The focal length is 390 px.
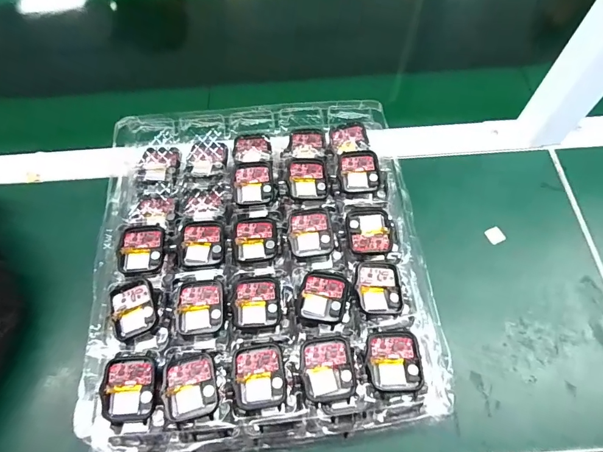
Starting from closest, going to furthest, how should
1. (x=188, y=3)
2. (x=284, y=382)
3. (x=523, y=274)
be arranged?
1. (x=284, y=382)
2. (x=523, y=274)
3. (x=188, y=3)

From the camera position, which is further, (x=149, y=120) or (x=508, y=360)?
(x=149, y=120)

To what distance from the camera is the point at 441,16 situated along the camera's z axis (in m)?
0.677

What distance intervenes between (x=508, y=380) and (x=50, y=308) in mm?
430

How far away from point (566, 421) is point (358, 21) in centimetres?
61.1

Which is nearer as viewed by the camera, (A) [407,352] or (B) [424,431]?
(A) [407,352]

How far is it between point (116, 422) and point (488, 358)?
31.0cm

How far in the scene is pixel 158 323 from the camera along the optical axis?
30.3cm

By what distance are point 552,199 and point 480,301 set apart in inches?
5.71

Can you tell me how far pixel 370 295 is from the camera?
30.9 centimetres

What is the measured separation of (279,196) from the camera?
364 millimetres

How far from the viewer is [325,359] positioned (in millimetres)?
285

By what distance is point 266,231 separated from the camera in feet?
1.124

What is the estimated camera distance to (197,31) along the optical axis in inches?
44.34

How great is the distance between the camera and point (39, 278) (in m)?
0.380

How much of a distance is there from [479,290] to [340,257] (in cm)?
14.8

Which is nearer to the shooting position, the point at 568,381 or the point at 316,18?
the point at 568,381

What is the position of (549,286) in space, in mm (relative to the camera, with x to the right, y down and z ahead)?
(240, 59, 375)

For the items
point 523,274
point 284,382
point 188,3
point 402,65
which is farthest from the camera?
point 188,3

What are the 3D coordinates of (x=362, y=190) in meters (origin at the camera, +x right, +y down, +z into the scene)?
(0.056, -0.033, 0.357)

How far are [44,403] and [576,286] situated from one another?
1.734ft

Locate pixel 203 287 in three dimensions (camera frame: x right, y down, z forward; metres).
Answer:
(-0.079, 0.050, 0.315)

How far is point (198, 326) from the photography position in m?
0.305
